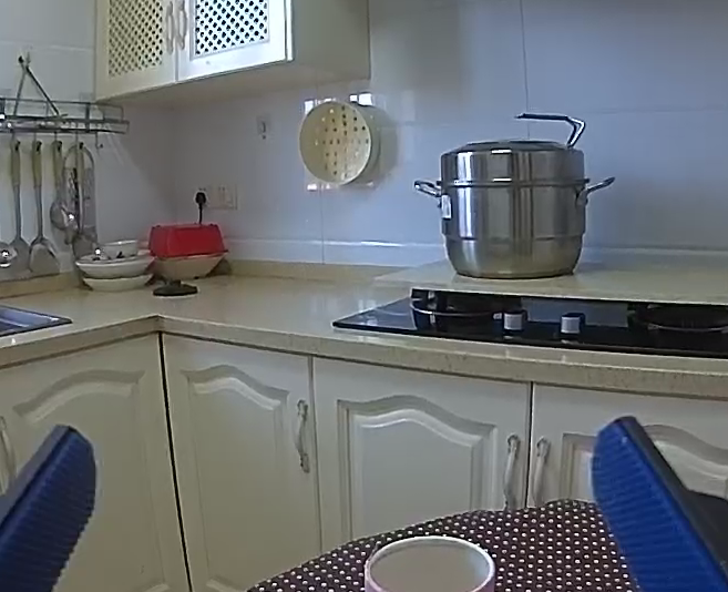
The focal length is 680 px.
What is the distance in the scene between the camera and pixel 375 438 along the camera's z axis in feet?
3.643

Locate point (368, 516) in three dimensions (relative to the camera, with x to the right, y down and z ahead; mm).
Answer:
(9, 381, 1140)

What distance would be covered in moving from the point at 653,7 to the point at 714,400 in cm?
88.2

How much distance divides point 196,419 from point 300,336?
1.136 ft

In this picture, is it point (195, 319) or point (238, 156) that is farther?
point (238, 156)

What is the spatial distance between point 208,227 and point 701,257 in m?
1.270

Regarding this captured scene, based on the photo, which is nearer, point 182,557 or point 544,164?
point 544,164

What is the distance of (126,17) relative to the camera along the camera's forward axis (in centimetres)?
166.6

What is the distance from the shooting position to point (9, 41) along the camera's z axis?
1.522 m

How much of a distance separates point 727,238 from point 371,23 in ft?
3.232

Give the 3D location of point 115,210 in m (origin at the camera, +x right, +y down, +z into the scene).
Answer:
(-0.712, -0.241, 1.859)

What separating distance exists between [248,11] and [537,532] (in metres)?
1.291

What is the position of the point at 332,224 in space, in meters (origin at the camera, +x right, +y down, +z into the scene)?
(-0.079, -0.182, 1.731)

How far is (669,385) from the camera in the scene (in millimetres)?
852

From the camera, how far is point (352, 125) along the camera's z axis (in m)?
1.614

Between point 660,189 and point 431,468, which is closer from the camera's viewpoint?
point 431,468

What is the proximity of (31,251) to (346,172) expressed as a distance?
0.852m

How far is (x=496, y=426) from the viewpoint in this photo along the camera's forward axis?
994 mm

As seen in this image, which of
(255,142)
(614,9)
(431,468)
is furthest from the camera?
(255,142)

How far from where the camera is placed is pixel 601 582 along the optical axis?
492mm

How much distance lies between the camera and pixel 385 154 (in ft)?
5.361

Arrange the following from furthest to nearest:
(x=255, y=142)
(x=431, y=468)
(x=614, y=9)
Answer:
1. (x=255, y=142)
2. (x=614, y=9)
3. (x=431, y=468)

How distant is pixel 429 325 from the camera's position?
1.157m
